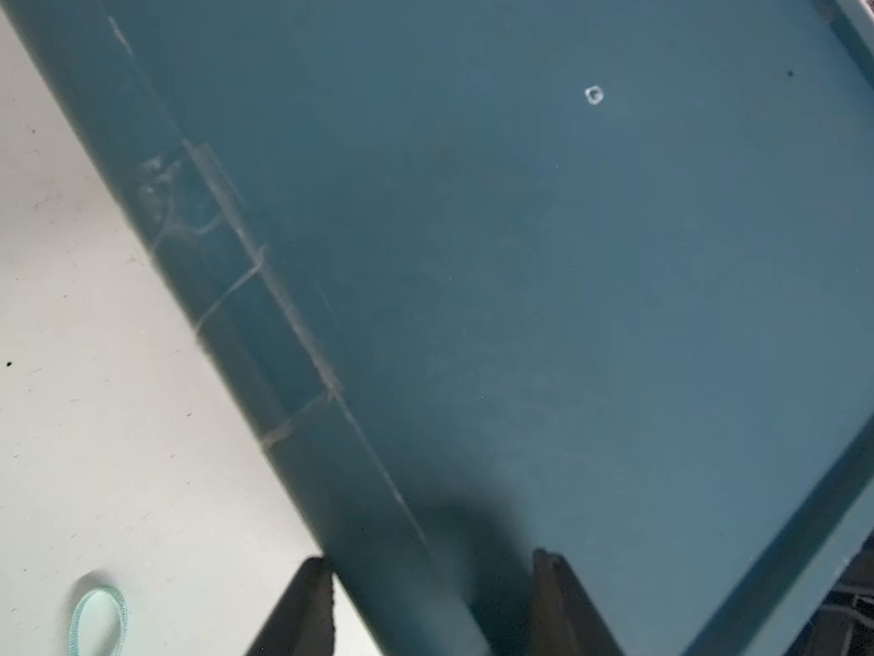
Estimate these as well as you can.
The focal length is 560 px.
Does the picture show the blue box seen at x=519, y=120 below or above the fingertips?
Above.
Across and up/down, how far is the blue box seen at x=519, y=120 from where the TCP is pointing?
1.7 centimetres to the right, 6.0 centimetres up.
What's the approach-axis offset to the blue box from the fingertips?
Approximately 6.0 centimetres.
